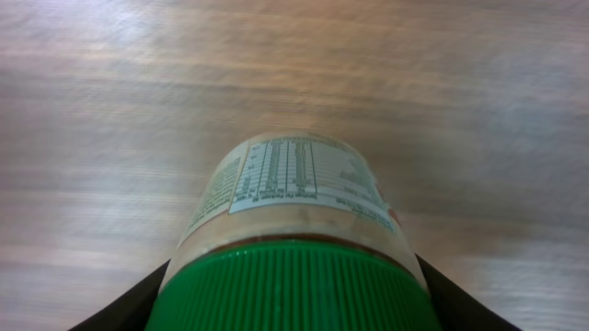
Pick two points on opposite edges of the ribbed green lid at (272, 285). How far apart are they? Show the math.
Real size ≈ 5.6 cm
Opposite edges: (166, 285), (418, 285)
Size in the image = 418 - 166 = 252 px
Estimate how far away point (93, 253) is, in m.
0.230
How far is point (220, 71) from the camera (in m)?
0.179
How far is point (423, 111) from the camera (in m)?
0.188
